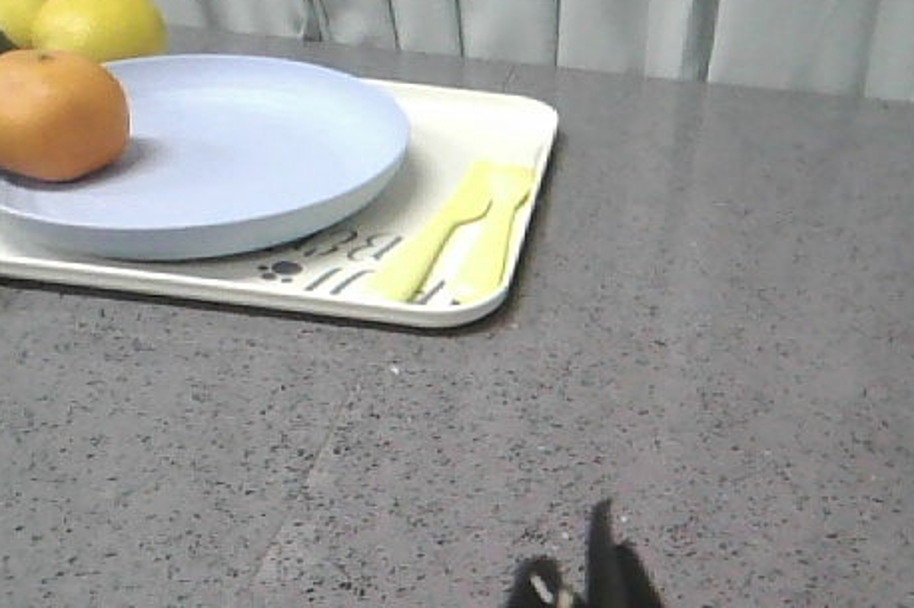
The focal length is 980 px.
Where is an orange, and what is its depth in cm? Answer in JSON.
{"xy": [42, 110], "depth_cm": 47.6}
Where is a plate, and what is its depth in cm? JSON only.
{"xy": [256, 150], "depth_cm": 57.4}
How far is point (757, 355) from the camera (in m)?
0.43
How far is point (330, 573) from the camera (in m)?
0.31
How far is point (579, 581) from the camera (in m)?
0.10
